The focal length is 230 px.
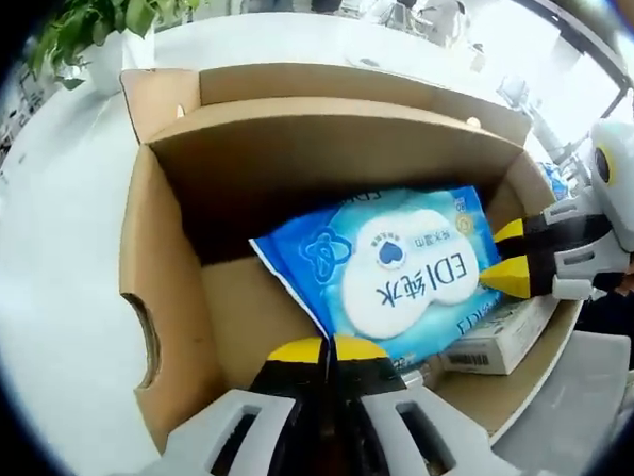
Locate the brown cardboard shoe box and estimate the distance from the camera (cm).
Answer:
[164,263], 7.4 cm

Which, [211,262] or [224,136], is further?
[211,262]

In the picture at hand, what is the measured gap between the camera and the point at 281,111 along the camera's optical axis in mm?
88

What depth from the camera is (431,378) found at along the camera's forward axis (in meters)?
0.122

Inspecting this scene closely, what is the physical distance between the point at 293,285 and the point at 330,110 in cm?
8.9

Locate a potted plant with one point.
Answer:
(116, 12)

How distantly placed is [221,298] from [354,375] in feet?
0.312

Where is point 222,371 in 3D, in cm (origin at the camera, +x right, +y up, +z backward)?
(-5.8, -8.0, -10.9)

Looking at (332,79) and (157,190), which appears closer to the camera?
(157,190)

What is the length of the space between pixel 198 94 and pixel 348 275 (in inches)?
8.24

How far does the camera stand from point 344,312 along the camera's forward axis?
116 millimetres

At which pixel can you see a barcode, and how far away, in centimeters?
[469, 359], 10.2 centimeters

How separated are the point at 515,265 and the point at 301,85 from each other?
0.827ft

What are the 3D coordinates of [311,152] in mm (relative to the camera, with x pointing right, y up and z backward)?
(-3, 41, -104)

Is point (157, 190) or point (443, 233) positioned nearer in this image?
point (157, 190)

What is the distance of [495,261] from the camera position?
13.9 centimetres

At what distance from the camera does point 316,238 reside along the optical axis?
5.10 inches

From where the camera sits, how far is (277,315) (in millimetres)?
132

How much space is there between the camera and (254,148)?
0.304 ft

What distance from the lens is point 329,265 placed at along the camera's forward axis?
0.124m
